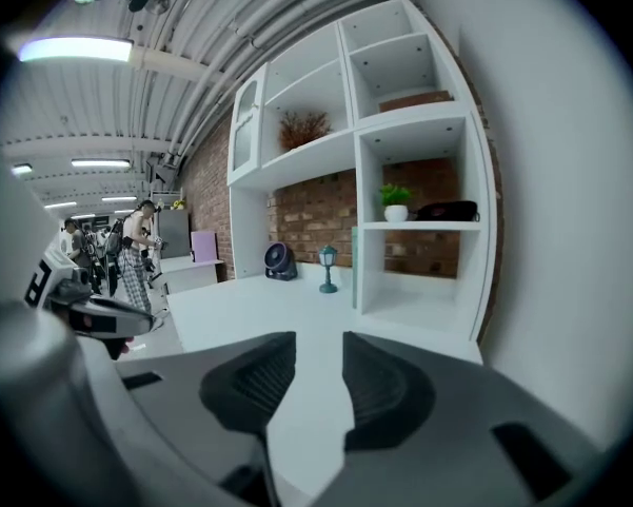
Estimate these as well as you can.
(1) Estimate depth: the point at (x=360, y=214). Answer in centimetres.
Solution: The camera sees the point at (x=360, y=214) at a depth of 37.2 cm.
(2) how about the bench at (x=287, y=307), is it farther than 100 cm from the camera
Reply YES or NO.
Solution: NO.
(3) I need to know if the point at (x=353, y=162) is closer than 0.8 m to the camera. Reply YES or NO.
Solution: YES.
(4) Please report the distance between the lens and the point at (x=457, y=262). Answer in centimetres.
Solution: The distance from the camera to the point at (x=457, y=262) is 47.9 cm.
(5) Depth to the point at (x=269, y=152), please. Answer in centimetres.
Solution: The range from the camera to the point at (x=269, y=152) is 59.9 cm.
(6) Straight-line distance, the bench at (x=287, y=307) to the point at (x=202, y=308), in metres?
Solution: The straight-line distance between the bench at (x=287, y=307) and the point at (x=202, y=308) is 0.300 m.
